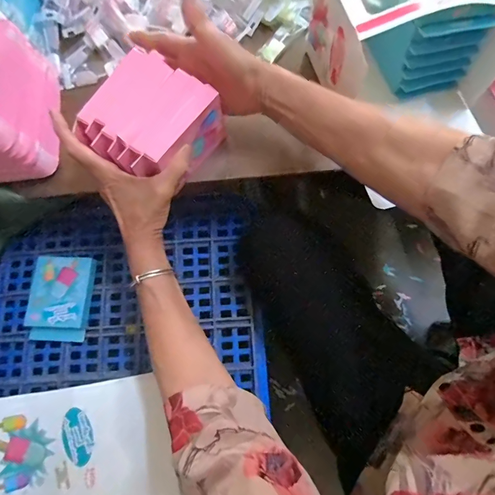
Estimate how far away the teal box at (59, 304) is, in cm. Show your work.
Edges: (59, 256), (59, 341)
Real size ≈ 12.4 cm
Size in the image = 341 - 256 = 85 px
Focal length ≈ 340 px
Distance from the camera = focal length · real size / size in the image = 340 · 12.4 / 85 = 49.6 cm
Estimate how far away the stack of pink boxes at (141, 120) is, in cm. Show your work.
Edges: (107, 78), (204, 160)
Real size ≈ 14.3 cm
Size in the image = √((204 - 107)² + (160 - 78)²) = 127 px
Distance from the camera = focal length · real size / size in the image = 340 · 14.3 / 127 = 38.3 cm
